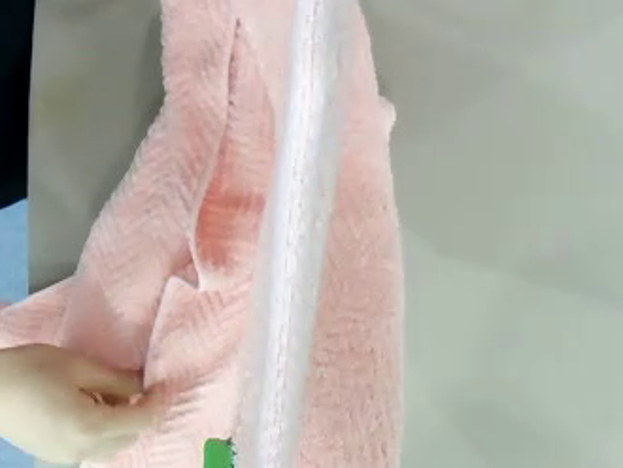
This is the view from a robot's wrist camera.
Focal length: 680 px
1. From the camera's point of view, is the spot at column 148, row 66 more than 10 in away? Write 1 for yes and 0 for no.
1
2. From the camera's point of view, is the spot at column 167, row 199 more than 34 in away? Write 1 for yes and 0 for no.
0
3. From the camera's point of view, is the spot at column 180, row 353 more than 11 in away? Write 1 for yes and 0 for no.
1
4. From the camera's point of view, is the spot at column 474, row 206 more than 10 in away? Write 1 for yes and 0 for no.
1
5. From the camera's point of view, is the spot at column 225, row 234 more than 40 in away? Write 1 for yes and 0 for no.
0
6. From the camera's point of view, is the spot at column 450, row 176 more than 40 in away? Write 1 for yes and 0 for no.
0
